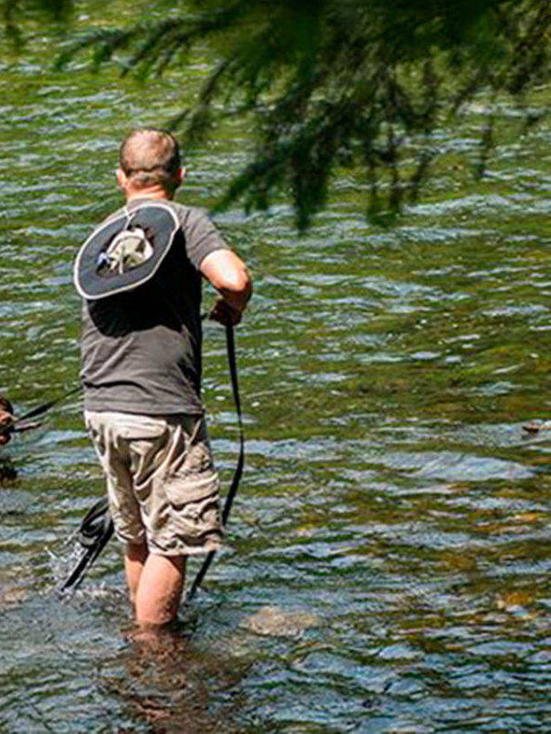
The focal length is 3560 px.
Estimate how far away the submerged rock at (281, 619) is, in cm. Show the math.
Opposite edges: (244, 619), (320, 625)
Actual span ≈ 31.2 cm
Span in pixels = √((320 - 244)² + (625 - 619)²) = 76 px
Distance from the camera = focal length × actual span / span in pixels = 3560 × 31.2 / 76 = 1461.5 cm
